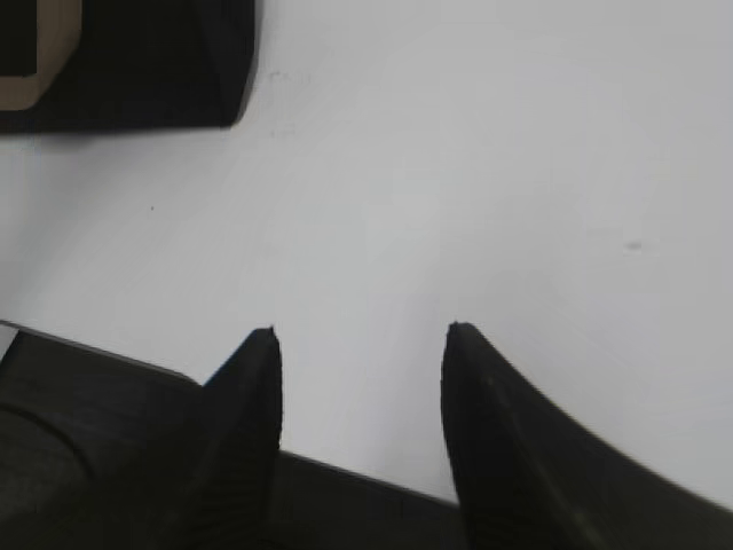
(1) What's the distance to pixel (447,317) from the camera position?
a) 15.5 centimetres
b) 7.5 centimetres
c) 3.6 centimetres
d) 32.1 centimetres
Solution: d) 32.1 centimetres
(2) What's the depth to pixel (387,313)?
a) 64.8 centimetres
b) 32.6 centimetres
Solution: b) 32.6 centimetres
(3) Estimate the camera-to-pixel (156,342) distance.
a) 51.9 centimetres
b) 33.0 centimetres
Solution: b) 33.0 centimetres
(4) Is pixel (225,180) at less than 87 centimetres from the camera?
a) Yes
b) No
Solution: a) Yes
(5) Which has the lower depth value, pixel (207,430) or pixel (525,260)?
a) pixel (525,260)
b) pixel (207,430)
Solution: b) pixel (207,430)
